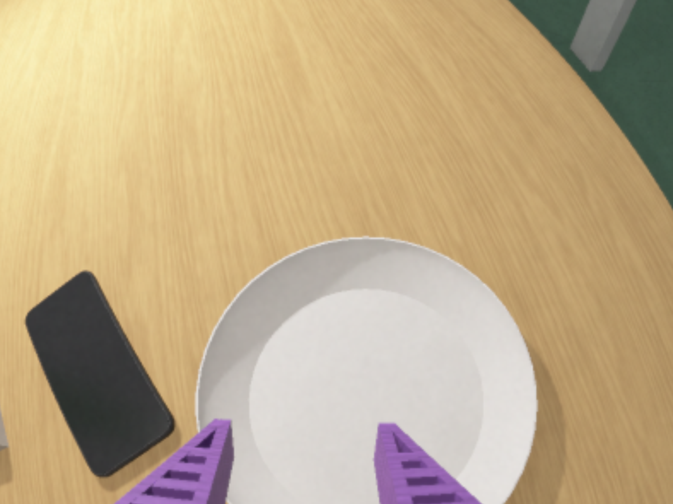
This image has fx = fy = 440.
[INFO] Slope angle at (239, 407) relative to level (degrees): 29
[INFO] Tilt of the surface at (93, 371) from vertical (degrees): 90
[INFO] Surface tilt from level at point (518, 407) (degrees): 38
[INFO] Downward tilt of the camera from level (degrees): 62
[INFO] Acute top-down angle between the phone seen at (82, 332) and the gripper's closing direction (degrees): 52
